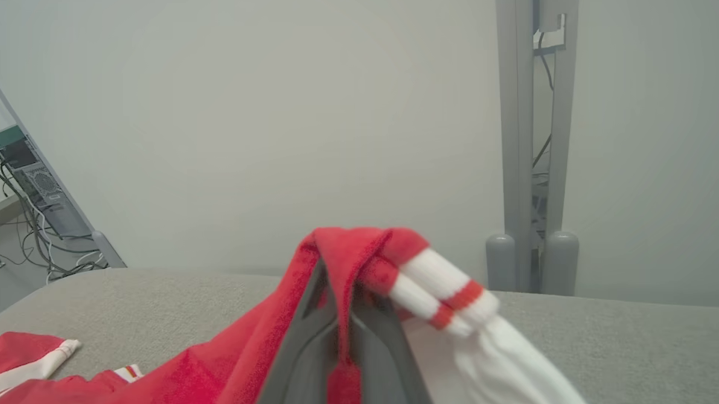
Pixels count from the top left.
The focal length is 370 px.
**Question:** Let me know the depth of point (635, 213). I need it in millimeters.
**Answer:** 433

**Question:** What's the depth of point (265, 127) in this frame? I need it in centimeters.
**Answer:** 54.5

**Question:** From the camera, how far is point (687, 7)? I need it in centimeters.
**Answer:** 33.0

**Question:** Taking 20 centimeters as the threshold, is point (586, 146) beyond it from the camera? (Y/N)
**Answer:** Y

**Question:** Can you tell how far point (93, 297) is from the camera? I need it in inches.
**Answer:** 15.0

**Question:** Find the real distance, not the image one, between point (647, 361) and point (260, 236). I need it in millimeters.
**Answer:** 593

